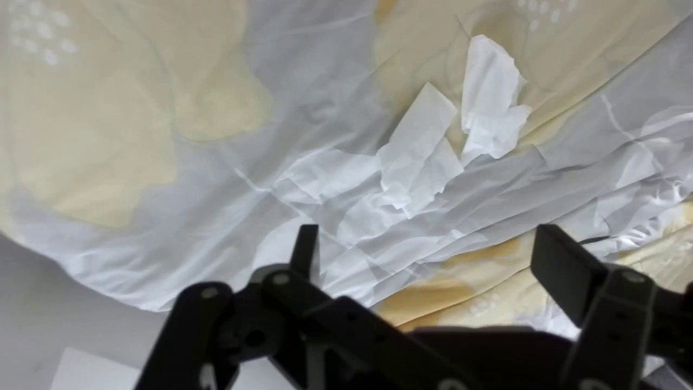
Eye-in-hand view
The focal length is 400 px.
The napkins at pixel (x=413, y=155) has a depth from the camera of 21.3 in.
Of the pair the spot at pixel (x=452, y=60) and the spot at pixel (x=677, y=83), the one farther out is the spot at pixel (x=677, y=83).
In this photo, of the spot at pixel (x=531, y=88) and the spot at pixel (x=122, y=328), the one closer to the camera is the spot at pixel (x=531, y=88).
